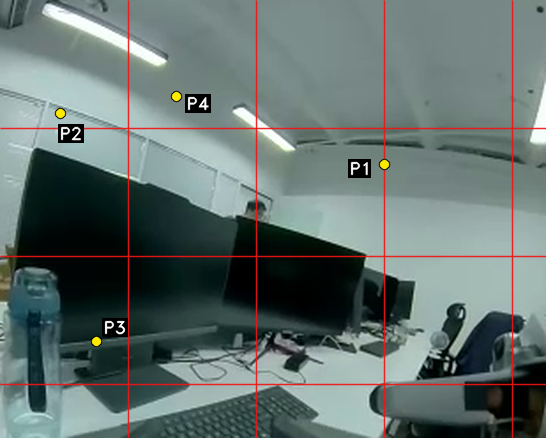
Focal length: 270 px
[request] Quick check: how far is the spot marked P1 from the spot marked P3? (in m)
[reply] 4.73
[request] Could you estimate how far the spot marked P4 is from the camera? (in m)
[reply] 3.37
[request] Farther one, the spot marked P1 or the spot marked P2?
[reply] spot marked P1
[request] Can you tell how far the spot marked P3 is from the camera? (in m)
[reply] 0.37
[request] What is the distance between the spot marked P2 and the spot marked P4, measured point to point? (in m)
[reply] 1.49
